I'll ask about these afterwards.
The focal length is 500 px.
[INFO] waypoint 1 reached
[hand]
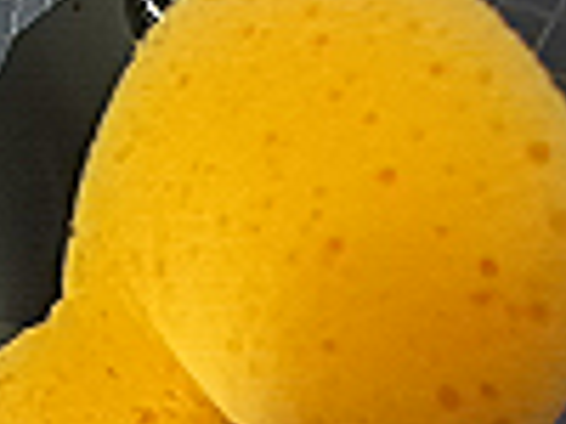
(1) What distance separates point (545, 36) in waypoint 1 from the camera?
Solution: 537 millimetres.
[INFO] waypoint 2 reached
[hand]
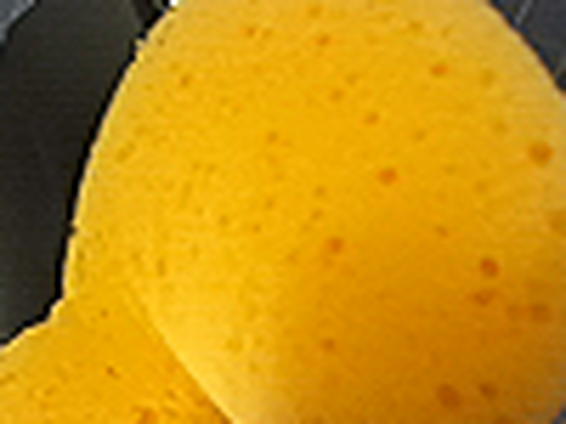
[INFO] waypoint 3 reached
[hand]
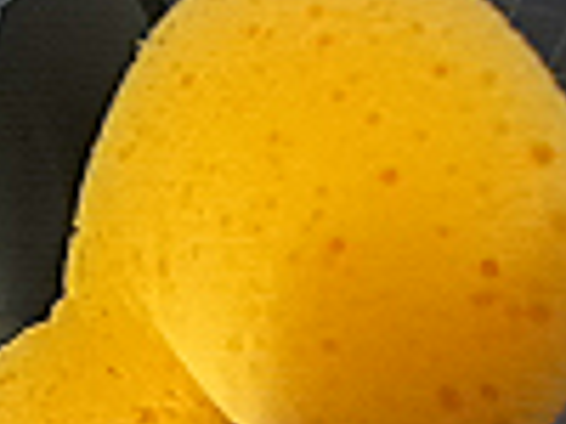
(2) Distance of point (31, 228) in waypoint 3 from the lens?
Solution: 378 millimetres.
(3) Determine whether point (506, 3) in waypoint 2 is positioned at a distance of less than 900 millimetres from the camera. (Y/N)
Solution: Y.
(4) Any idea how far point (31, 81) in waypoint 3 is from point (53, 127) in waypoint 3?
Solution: 41 millimetres.
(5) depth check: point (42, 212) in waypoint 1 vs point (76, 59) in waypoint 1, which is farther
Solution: Point (42, 212) in waypoint 1.
